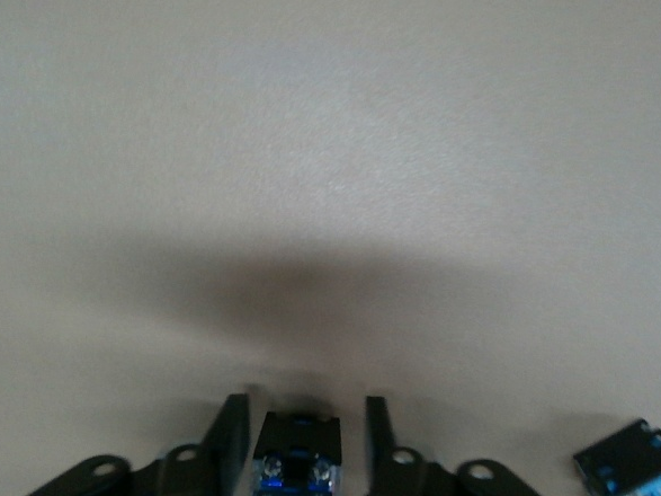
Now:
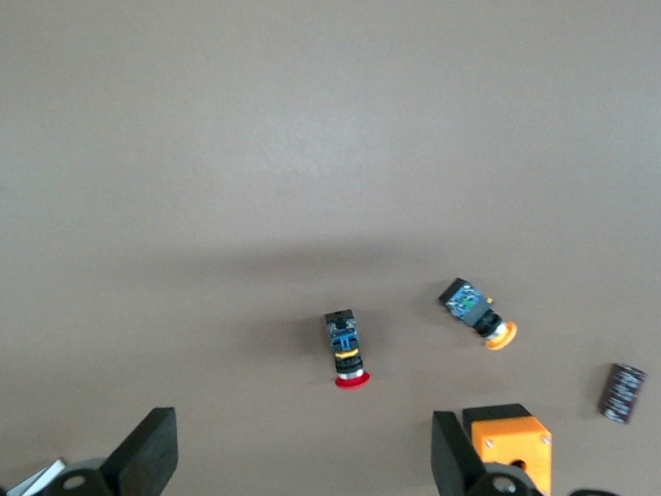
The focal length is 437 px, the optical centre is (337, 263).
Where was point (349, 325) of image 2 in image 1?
[321, 479]
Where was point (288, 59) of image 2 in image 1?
out of view
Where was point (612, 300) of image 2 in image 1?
out of view
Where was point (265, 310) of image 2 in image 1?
[111, 352]
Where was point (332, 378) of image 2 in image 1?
out of view
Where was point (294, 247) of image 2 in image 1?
[239, 207]
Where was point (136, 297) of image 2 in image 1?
out of view
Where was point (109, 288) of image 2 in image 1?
out of view
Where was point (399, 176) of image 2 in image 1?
[580, 104]
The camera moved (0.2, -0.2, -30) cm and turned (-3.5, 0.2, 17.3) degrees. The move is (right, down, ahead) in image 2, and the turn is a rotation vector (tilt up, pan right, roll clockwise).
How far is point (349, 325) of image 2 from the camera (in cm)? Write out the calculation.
In image 1: (321, 479)
Lens distortion: small
With the camera's turn undone = (321, 479) rotated by (3.5, -0.2, -17.3) degrees = (379, 442)
Shift in y = 442 - 325 = 117 px
Pixels from centre = 442 - 263 = 179 px
Depth = (focal length * move down - pixels from centre * move ahead) / shift = (437 * (-0.2) - 179 * (-30)) / 117 = (-87.4 - (-5370)) / 117 = 5282.6 / 117 = 45.2 cm
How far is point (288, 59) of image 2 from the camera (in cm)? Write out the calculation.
In image 1: out of view, so can't triangulate
Estimated depth ~ 43.1 cm
